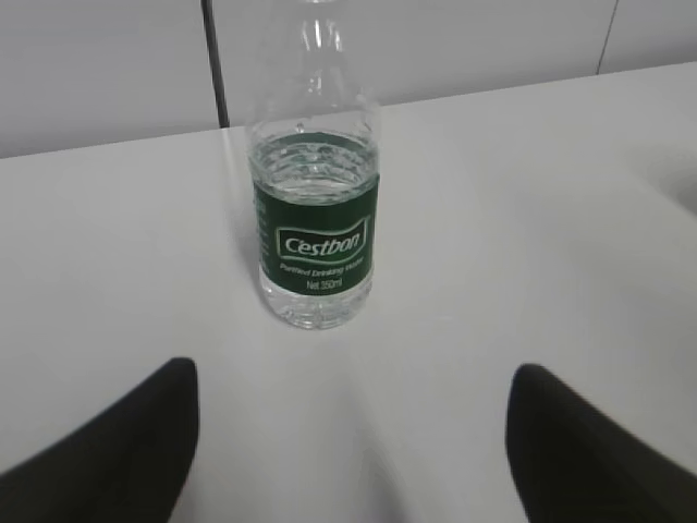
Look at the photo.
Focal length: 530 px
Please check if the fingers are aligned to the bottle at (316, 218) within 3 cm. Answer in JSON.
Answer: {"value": true}
